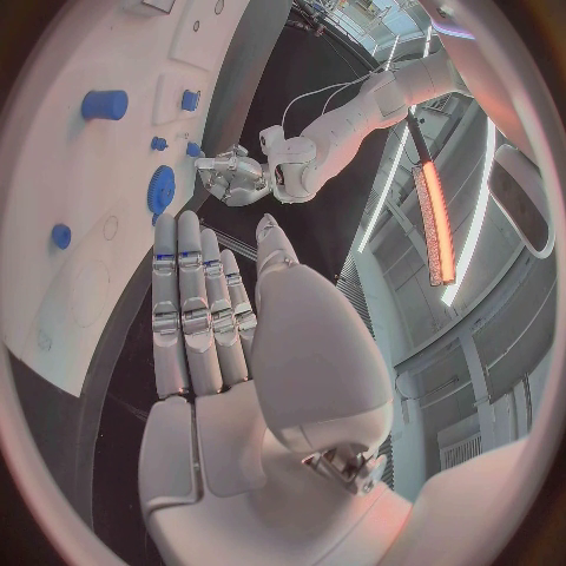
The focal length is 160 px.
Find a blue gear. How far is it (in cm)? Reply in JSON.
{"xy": [162, 185], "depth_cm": 18.4}
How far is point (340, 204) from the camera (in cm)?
118.4
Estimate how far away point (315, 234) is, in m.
1.244
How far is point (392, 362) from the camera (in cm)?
144.7
